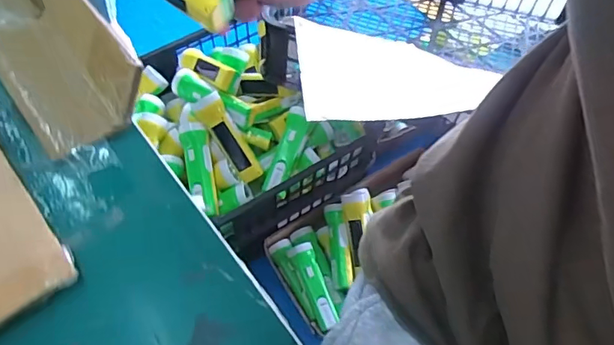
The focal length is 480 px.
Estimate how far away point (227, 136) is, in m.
0.824
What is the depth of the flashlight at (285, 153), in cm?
86.5
